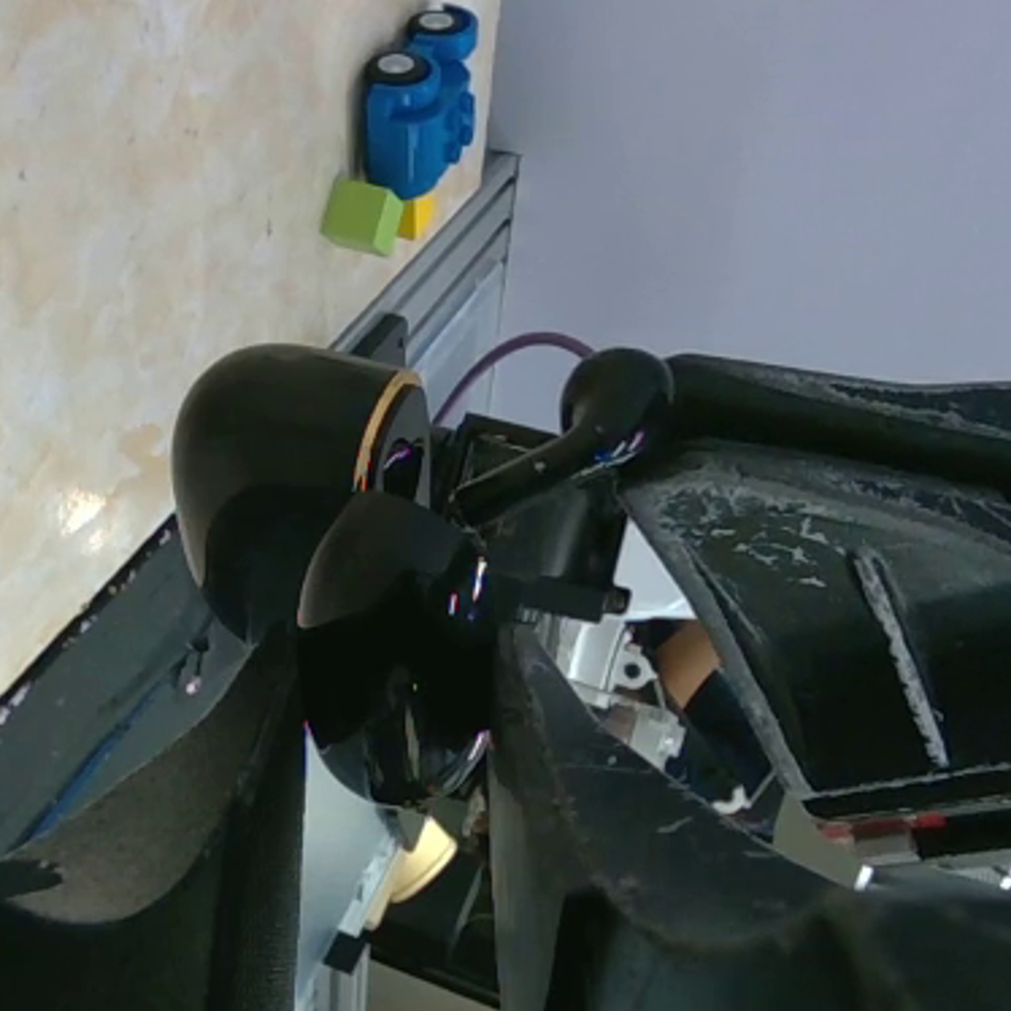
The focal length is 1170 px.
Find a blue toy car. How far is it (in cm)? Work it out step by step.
Position in the image: (420, 109)
Edge pixels: (416, 199), (421, 15)
Size in the image = sqrt((421 - 416)^2 + (199 - 15)^2) = 184 px
Real size: about 8.6 cm
Distance = focal length * real size / size in the image = 1170 * 8.6 / 184 = 54.7 cm
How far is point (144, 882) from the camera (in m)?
0.072
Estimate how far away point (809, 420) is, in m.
0.155
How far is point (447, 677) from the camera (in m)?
0.132
